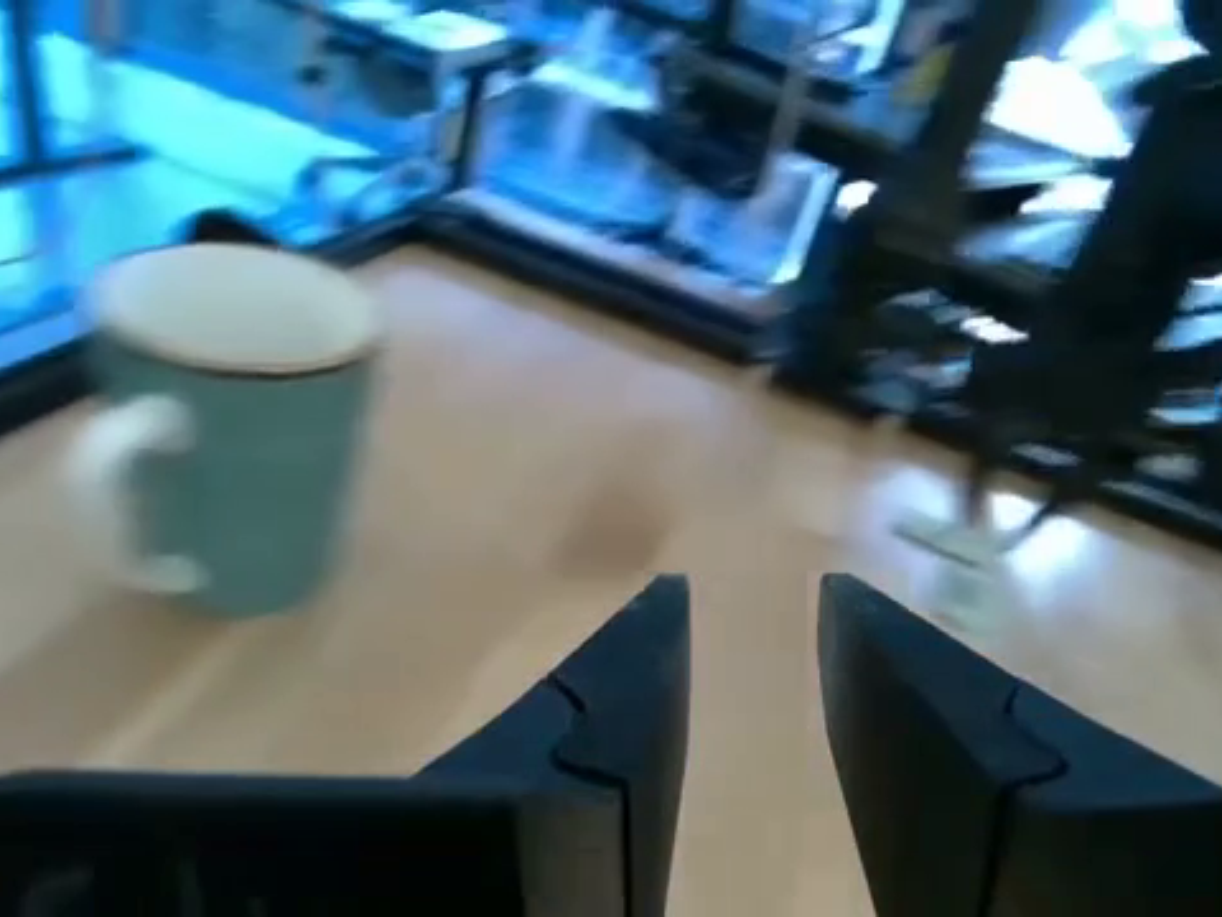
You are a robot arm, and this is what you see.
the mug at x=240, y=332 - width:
8.4 cm.
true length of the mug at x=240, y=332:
13.3 cm.
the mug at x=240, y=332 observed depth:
27.1 cm.
